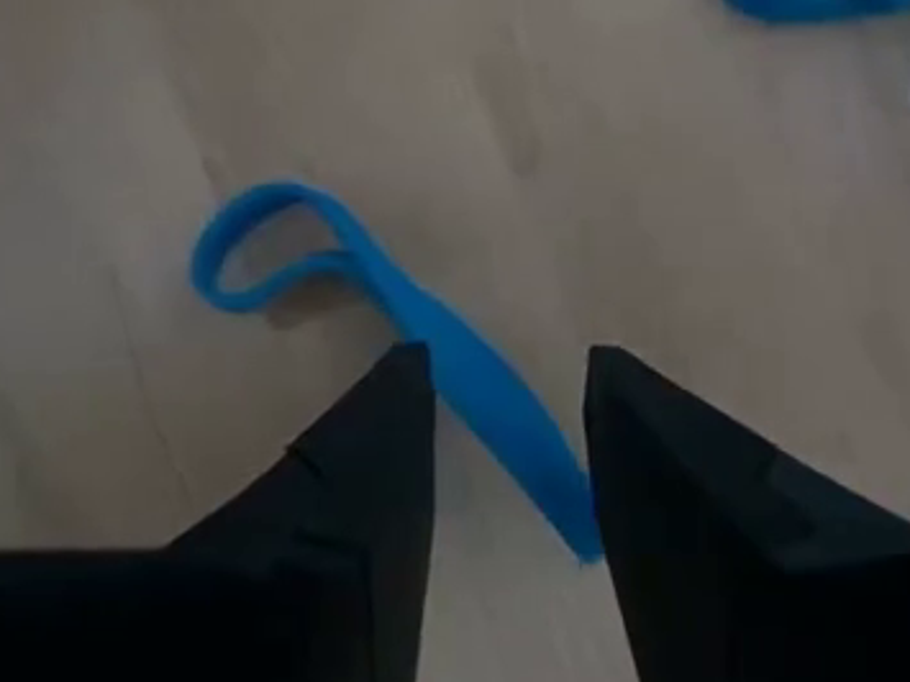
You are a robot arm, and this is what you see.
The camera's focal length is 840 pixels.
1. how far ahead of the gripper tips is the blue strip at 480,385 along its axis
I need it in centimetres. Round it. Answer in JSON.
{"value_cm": 1}
